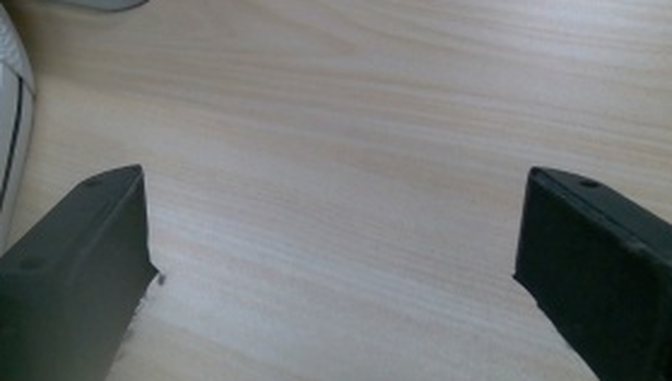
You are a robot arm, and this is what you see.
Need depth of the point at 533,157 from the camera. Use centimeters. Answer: Looks like 19.4 centimeters.
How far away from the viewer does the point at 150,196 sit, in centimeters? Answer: 18.6 centimeters or so.
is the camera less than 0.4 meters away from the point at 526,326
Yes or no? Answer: Yes
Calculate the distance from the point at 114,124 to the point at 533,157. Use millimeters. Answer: About 161 millimeters.
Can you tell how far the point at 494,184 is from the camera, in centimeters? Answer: Somewhere near 18.8 centimeters.
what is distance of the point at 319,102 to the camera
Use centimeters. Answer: Depth: 20.8 centimeters.
